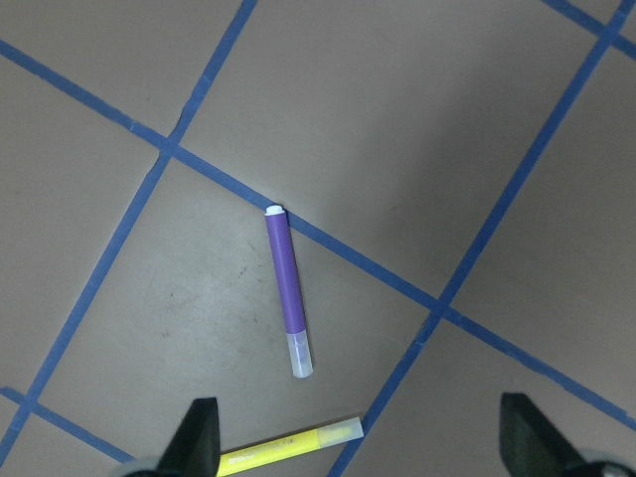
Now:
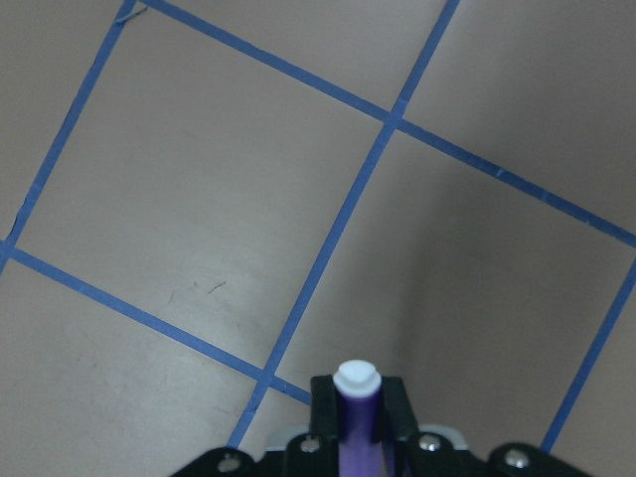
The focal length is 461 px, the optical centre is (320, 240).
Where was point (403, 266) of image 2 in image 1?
[599, 201]
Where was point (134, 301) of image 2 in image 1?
[305, 215]
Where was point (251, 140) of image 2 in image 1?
[450, 45]
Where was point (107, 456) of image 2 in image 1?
[264, 375]
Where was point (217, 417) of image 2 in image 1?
[382, 344]
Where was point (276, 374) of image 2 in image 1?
[449, 304]
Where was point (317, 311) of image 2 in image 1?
[500, 241]
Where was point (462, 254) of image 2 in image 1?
out of view
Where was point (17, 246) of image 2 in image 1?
[180, 145]
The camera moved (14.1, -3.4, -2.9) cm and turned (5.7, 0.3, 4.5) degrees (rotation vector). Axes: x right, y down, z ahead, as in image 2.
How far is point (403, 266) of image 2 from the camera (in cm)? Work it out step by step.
Same point in image 1: (599, 201)
Lens distortion: small
Without the rotation = (599, 201) rotated by (-5.7, -0.3, -4.5) degrees = (592, 225)
Parallax in x = 592 − 403 = 189 px
Pixels from centre = 592 − 320 = 272 px
Depth = (focal length × move right − pixels from centre × move ahead) / parallax = (461 × 14.1 − 272 × (-2.9)) / 189 = (6500.1 − (-788.8)) / 189 = 7288.9 / 189 = 38.6 cm
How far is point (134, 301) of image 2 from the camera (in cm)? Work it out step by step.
Same point in image 1: (305, 215)
Lens distortion: small
Without the rotation = (305, 215) rotated by (-5.7, -0.3, -4.5) degrees = (302, 262)
Parallax in x = 302 − 134 = 168 px
Pixels from centre = 302 − 320 = -18 px
Depth = (focal length × move right − pixels from centre × move ahead) / parallax = (461 × 14.1 − (-18) × (-2.9)) / 168 = (6500.1 − 52.2) / 168 = 6447.9 / 168 = 38.4 cm
